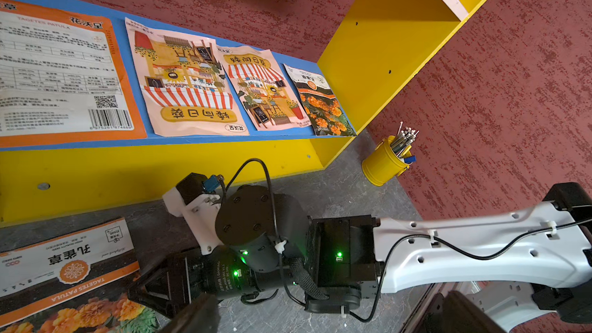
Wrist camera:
- TCP line-up move for the blue board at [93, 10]: left 0.291 meters, up 0.123 meters
- TCP approach offset of the blue board: 0.281 meters
